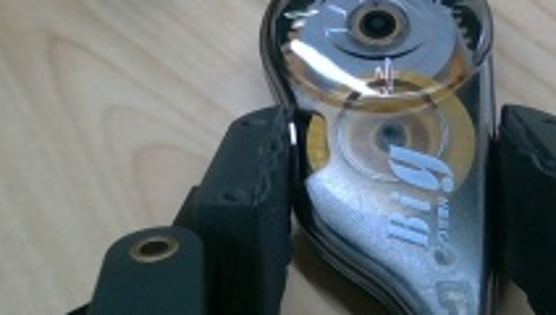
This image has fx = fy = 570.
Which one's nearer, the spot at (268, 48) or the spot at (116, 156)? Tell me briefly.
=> The spot at (268, 48), it seems.
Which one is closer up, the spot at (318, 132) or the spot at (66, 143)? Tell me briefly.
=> I'd say the spot at (318, 132).
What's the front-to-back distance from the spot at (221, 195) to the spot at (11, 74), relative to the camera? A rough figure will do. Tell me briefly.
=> 8 centimeters, approximately.
